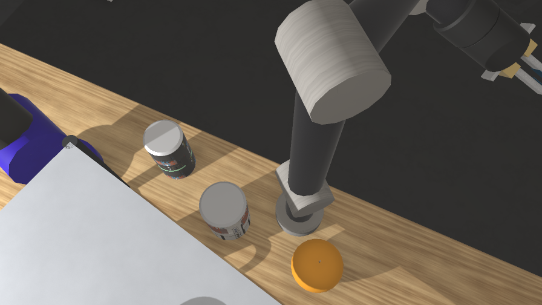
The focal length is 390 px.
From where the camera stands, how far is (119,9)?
5.899 feet

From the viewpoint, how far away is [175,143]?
2.089 feet

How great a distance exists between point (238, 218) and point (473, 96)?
135.9 cm

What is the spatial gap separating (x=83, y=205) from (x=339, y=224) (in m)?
0.418

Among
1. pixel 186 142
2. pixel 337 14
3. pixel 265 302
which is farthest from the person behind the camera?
pixel 186 142

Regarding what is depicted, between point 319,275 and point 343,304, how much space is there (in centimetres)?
9.4

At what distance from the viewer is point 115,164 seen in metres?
0.755

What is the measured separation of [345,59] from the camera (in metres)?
0.262

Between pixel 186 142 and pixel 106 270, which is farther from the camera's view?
pixel 186 142

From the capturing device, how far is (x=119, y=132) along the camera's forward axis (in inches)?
30.80

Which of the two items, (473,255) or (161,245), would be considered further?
(473,255)

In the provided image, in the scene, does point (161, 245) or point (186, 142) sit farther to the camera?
point (186, 142)

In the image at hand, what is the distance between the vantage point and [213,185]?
0.620 meters

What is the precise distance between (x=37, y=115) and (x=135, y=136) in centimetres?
21.0

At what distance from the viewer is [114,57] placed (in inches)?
66.66

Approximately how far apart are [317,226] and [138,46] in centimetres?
135.7

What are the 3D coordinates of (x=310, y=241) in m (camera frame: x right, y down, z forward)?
(0.064, 0.143, 0.632)

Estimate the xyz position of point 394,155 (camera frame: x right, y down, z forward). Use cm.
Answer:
(47.0, 1.3, 149.6)

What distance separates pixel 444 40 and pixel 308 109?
1662 millimetres

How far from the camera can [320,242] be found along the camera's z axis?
2.054 feet

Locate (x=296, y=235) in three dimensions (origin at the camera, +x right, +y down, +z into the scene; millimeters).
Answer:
(45, 143, 683)

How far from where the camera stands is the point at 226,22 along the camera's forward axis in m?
1.761

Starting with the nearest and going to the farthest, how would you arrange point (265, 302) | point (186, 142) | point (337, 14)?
point (337, 14), point (265, 302), point (186, 142)
